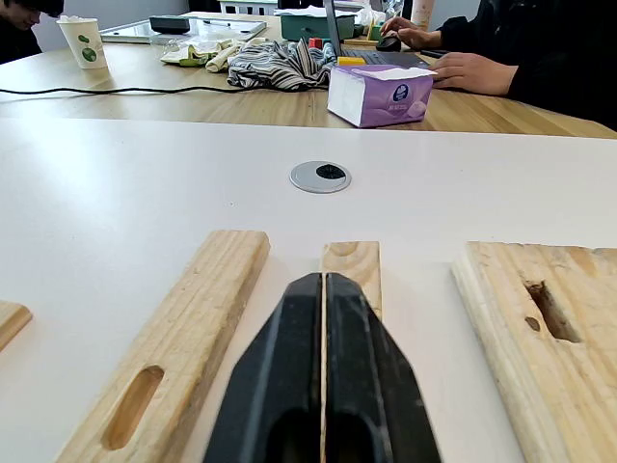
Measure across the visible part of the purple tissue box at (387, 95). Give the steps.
Physical span ≈ 15.2 cm
Opposite edges: (329, 95), (429, 95)
Span in pixels = 429 − 329 = 100 px
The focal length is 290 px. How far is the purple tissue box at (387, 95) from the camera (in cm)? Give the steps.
Depth = focal length × physical span / span in pixels = 290 × 15.2 / 100 = 44.1 cm
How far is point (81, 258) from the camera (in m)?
0.193
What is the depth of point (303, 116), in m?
0.451
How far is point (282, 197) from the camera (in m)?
0.258
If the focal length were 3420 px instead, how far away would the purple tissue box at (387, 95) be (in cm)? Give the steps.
Depth = focal length × physical span / span in pixels = 3420 × 15.2 / 100 = 519.8 cm
